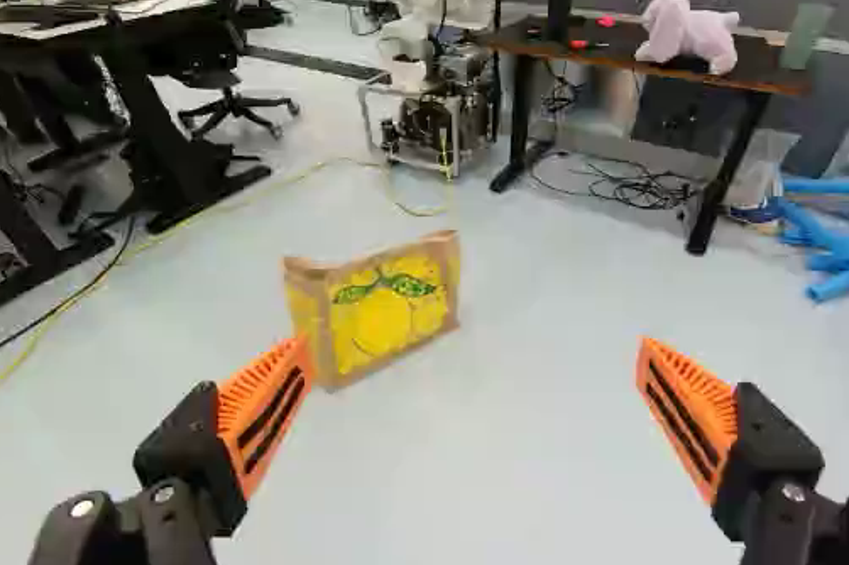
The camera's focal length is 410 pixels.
If a pan meant to centre the plush toy went the right way but far too far, which edge of the view would the plush toy drift toward, right or left?
=> left
After exchanging the two side halves of this picture, would the right half contain the plush toy?
=> no
